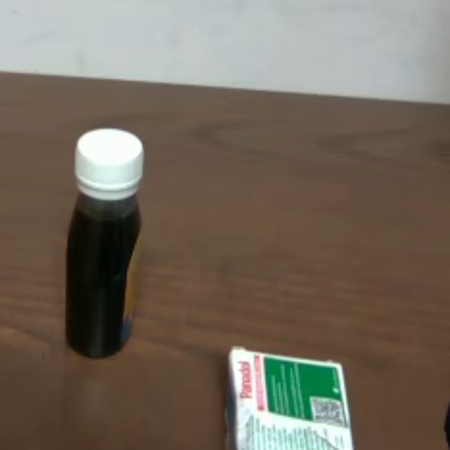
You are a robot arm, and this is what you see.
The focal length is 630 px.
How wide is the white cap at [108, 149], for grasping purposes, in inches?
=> roughly 1.1 inches
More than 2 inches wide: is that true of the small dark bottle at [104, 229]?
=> no
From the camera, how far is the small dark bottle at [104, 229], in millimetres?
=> roughly 280 millimetres
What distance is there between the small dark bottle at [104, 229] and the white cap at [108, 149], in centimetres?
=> roughly 3.7 centimetres
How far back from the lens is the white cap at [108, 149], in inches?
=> roughly 10.7 inches
